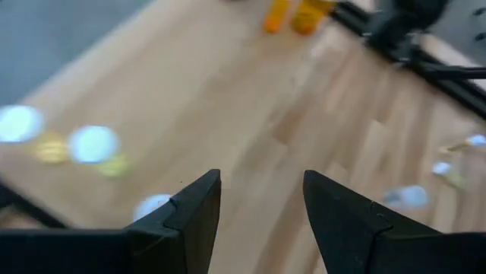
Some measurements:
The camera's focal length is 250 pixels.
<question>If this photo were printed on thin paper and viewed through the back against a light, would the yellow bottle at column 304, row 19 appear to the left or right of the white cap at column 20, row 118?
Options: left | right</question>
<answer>left</answer>
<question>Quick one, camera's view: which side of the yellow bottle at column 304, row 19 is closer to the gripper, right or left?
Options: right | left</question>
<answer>left</answer>
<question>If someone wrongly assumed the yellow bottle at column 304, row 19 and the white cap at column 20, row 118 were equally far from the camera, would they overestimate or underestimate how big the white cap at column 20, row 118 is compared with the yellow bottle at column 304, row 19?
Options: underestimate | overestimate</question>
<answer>overestimate</answer>
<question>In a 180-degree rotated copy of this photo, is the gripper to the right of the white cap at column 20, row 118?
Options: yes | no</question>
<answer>no</answer>
